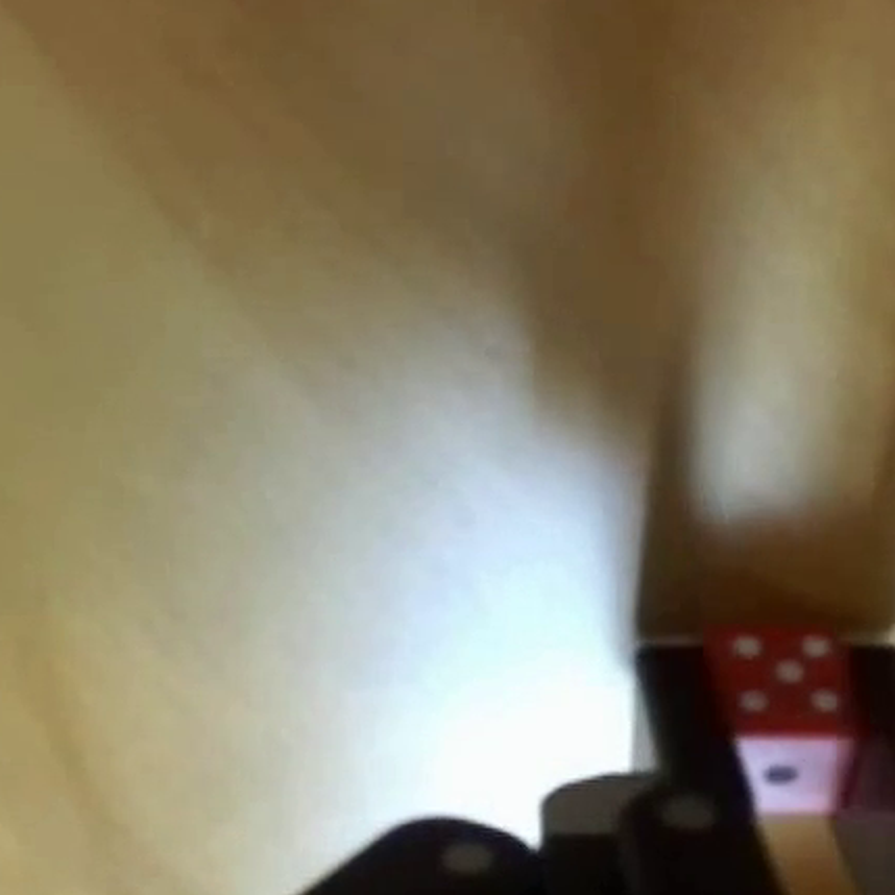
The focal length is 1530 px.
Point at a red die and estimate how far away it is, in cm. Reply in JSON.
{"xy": [779, 670], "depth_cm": 16.0}
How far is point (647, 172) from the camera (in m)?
0.125
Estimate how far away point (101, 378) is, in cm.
13.9
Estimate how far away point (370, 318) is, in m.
0.135
